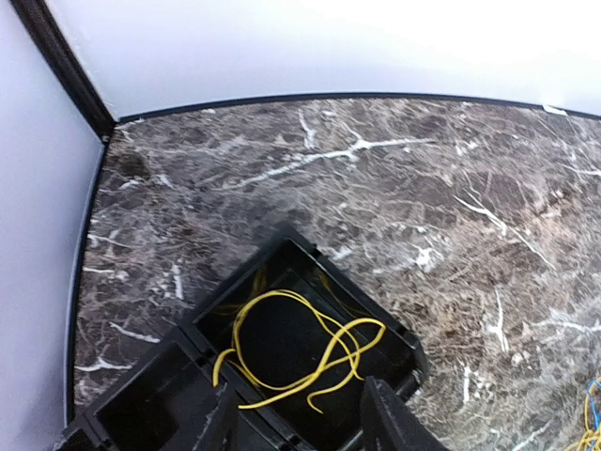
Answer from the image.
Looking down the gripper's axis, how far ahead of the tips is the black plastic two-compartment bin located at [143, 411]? around 10.3 centimeters
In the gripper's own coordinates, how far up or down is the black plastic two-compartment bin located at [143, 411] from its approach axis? down by 19.0 centimeters
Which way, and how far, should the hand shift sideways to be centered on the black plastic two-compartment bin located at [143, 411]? left by 15.4 centimeters
